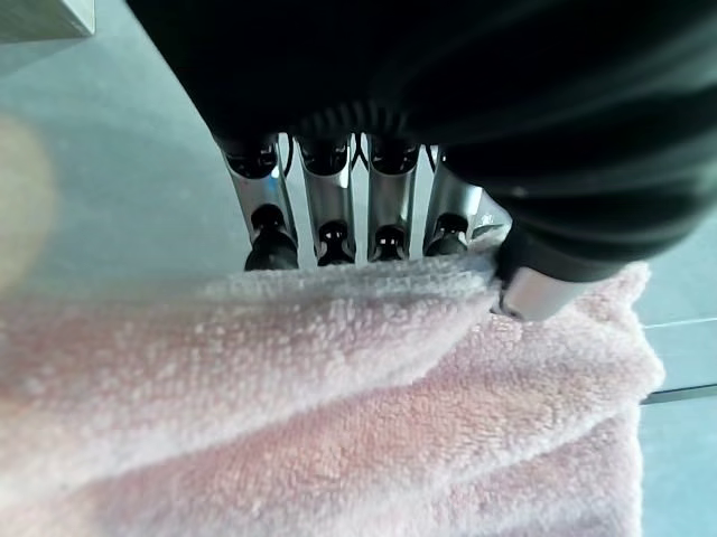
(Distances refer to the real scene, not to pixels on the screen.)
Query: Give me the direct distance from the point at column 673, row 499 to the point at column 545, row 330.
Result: About 10.4 in.
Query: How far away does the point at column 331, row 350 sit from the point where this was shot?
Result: Looks like 4.0 in.
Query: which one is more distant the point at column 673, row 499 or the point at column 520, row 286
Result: The point at column 673, row 499 is more distant.
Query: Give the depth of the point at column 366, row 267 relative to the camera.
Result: Estimated at 4.1 in.
